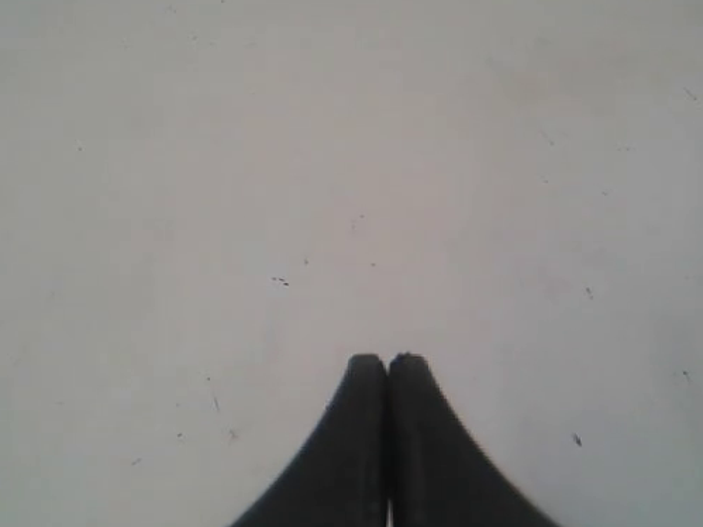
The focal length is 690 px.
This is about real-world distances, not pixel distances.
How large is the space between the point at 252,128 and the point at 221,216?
0.083 metres

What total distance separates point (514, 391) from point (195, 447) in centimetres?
12.7

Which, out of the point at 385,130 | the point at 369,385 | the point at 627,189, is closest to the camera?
the point at 369,385

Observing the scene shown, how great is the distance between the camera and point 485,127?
418 millimetres

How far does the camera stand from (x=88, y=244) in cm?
36.0

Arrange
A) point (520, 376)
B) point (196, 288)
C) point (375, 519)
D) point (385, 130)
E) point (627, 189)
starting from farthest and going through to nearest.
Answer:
point (385, 130) → point (627, 189) → point (196, 288) → point (520, 376) → point (375, 519)

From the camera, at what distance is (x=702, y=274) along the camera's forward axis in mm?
324

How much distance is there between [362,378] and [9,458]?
0.221 metres

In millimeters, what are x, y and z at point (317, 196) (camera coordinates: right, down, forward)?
(-18, -37, 378)

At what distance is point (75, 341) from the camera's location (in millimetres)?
314

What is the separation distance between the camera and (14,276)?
345mm

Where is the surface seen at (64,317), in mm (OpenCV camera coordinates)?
(-130, 24, 325)

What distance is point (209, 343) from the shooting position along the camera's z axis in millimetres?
309

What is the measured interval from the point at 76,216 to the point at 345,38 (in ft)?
0.788

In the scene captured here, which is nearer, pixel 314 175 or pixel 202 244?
pixel 202 244

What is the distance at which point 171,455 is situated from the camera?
272 millimetres

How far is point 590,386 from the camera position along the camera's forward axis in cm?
28.3

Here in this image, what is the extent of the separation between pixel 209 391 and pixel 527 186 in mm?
200

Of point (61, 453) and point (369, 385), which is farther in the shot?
point (61, 453)

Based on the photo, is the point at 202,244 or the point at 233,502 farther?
the point at 202,244

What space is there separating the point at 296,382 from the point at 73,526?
0.093 metres

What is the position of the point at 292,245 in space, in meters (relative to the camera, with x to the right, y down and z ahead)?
(-0.030, -0.009, 0.351)

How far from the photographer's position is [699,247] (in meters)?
0.336
